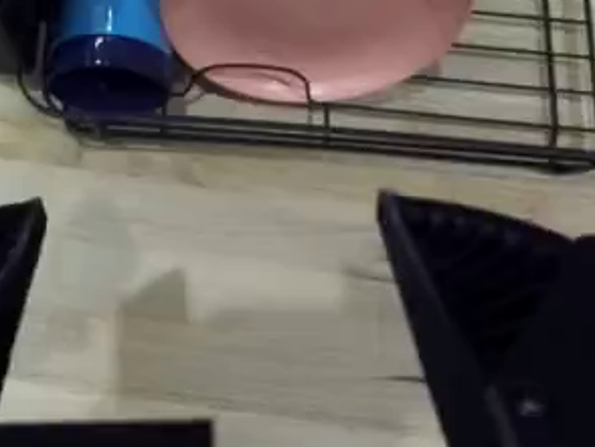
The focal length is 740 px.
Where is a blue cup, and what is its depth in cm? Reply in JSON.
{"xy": [118, 17], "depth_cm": 42.6}
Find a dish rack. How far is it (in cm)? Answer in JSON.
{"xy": [531, 98], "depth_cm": 53.7}
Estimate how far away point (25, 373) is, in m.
0.455
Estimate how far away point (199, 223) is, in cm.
49.1
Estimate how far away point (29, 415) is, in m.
0.450
